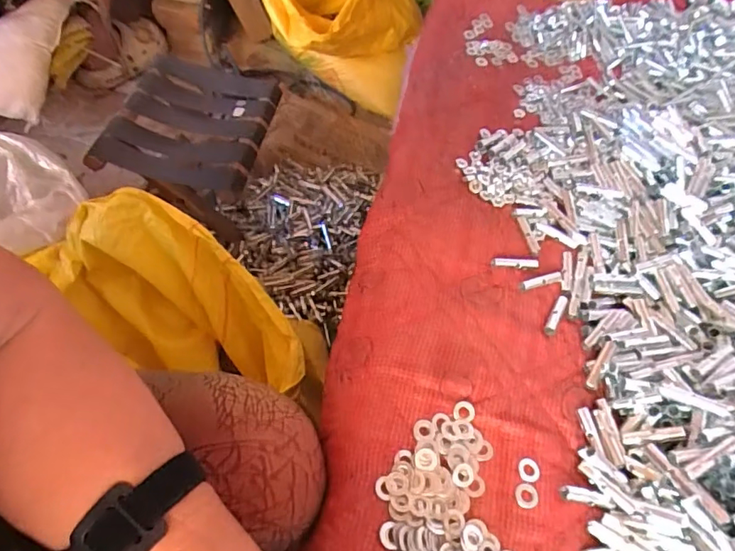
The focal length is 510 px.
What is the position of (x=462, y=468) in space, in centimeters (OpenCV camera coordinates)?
(6.7, 13.6, 36.3)

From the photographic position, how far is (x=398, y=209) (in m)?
0.504

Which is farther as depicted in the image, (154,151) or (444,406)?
(154,151)

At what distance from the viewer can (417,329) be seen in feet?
1.359

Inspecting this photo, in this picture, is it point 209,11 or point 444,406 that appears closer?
point 444,406

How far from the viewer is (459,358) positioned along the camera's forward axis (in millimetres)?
405

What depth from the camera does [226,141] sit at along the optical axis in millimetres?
827

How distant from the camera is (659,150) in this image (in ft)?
1.776

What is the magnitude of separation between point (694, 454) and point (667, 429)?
0.025 meters

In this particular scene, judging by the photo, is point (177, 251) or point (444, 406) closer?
point (444, 406)

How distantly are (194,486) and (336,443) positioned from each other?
0.399 feet

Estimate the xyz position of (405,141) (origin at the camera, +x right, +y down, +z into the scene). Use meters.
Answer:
(0.040, -0.145, 0.555)

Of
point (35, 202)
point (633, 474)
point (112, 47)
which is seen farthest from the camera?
point (112, 47)

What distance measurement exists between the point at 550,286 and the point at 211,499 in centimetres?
33.7

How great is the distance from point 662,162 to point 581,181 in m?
0.084

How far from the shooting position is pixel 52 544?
0.843 feet

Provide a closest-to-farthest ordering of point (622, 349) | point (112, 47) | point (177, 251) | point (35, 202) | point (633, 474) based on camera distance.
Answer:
1. point (633, 474)
2. point (622, 349)
3. point (177, 251)
4. point (35, 202)
5. point (112, 47)

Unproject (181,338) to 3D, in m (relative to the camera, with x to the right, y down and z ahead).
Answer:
(-0.209, 0.071, 0.571)

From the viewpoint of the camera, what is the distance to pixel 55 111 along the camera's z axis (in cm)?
95.2

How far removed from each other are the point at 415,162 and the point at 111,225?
31.1 centimetres

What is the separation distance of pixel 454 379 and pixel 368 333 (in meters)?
0.079

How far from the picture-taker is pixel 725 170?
53.0 cm

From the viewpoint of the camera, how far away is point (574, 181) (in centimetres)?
54.0
